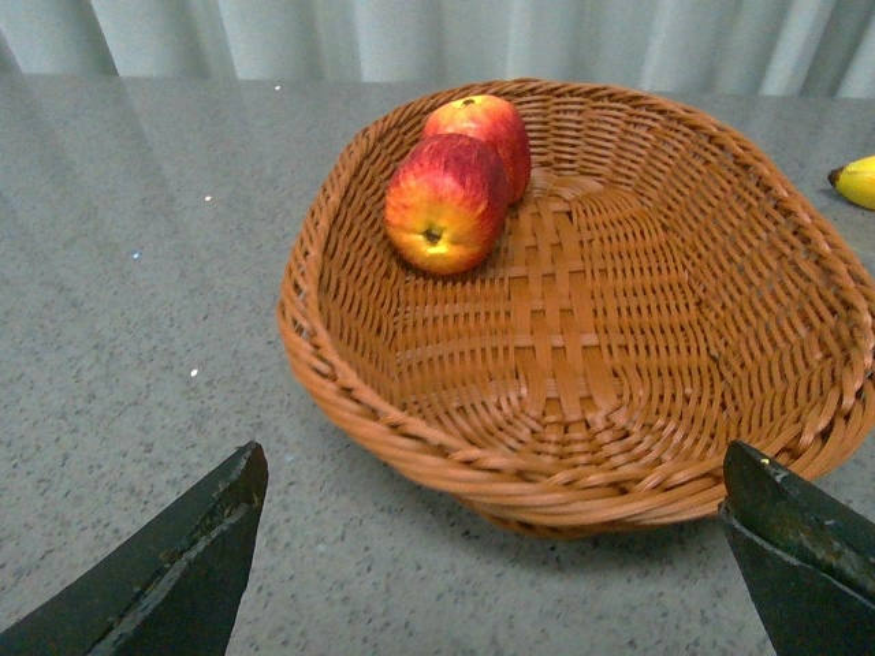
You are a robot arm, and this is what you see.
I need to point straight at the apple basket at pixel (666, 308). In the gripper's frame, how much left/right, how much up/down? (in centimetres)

Right by 11.0 centimetres, then down by 5.9 centimetres.

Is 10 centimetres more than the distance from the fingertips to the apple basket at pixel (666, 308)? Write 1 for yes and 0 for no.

0

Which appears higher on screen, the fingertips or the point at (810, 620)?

The fingertips.

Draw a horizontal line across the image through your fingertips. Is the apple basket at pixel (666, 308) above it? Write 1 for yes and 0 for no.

1.

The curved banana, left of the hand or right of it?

Right.

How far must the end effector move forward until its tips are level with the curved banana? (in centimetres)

30.0 centimetres.

